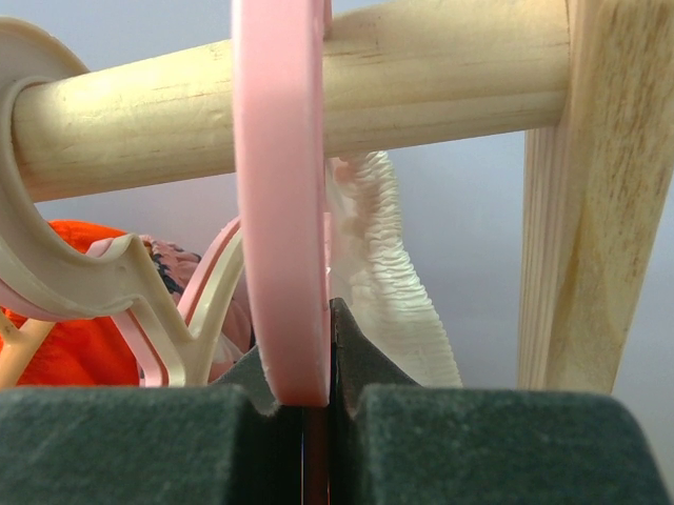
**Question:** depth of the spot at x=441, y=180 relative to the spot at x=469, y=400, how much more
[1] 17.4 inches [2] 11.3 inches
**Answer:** 2

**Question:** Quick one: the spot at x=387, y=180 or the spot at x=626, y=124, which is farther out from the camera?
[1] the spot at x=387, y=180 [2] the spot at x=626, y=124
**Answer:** 1

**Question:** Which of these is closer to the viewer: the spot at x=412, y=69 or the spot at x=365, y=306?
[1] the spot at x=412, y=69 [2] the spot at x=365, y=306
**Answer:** 1

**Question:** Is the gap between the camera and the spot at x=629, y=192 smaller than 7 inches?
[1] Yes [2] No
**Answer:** 1

